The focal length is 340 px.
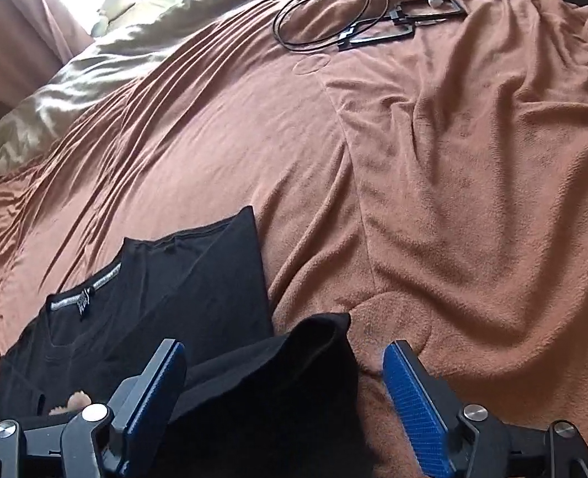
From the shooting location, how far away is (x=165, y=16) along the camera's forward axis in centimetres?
86.8

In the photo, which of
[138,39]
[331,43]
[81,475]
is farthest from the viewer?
[138,39]

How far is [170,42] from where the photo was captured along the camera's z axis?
36.40 inches

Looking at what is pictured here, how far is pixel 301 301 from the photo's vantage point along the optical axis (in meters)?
0.253

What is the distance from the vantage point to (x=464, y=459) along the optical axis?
6.0 centimetres

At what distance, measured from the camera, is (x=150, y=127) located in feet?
1.752

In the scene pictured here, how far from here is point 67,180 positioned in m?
0.631

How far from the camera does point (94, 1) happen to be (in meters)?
1.154

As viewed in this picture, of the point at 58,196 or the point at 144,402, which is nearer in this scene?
the point at 144,402

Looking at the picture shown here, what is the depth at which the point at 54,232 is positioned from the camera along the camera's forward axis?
548mm

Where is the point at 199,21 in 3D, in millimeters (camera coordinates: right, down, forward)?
(-276, -657, 894)

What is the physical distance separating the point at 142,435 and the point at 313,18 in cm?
60.0

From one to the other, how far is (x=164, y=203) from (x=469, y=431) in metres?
0.395

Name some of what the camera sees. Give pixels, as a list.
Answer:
- blanket (481, 189)

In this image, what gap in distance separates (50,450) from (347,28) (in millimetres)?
560

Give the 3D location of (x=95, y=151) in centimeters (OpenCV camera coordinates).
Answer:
(-39.6, -18.2, 61.7)

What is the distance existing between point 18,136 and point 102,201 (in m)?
0.914

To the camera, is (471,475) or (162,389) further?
(162,389)
